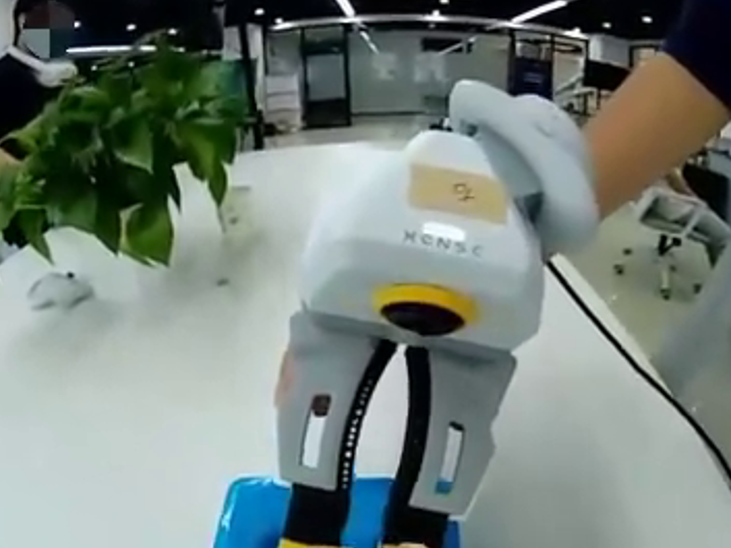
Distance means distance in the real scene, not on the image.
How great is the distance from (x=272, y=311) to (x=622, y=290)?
2.22 metres

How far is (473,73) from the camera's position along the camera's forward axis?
5.91m

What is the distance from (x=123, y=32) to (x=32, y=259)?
5270mm

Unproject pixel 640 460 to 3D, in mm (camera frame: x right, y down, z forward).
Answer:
(212, 132, 262)

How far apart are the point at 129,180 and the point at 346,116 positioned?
20.708ft

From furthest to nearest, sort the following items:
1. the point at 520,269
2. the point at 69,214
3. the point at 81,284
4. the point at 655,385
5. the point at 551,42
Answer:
the point at 551,42
the point at 81,284
the point at 69,214
the point at 655,385
the point at 520,269

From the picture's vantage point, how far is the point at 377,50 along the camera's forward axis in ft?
19.42

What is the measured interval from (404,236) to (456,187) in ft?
0.07

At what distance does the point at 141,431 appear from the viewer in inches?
12.44

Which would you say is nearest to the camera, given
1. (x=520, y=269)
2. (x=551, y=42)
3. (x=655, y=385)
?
(x=520, y=269)

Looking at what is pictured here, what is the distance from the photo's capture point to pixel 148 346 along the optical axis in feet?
1.43

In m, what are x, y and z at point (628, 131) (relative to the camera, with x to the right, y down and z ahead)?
(0.158, -0.095, 0.224)

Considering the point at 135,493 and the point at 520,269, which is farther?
the point at 135,493

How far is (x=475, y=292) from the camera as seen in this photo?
107 mm

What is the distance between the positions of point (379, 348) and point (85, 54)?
6.18m

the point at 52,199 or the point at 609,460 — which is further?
the point at 52,199

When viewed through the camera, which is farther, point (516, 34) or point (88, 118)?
point (516, 34)

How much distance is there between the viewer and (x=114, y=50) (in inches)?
174.78

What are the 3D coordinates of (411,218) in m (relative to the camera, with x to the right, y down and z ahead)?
(0.011, -0.014, 0.108)

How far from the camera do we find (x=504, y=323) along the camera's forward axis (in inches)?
4.71

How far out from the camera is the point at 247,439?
30.8 cm

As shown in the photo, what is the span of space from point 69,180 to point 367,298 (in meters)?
0.43

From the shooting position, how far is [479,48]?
575.5cm
